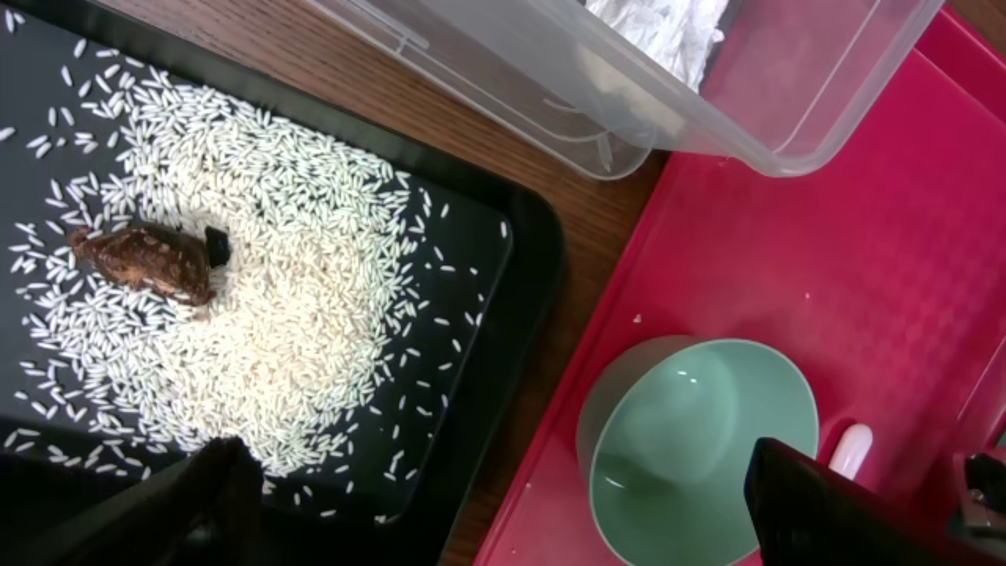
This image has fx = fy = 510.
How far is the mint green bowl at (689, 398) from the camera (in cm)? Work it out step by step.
True size ≈ 11.7 cm
Opposite edges: (577, 451), (816, 451)
Size in pixels = 816 − 577 = 239 px
Distance = focal length × true size / size in pixels = 510 × 11.7 / 239 = 25.0 cm
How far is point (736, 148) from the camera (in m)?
0.143
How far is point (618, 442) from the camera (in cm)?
26.9
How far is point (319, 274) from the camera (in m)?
0.217
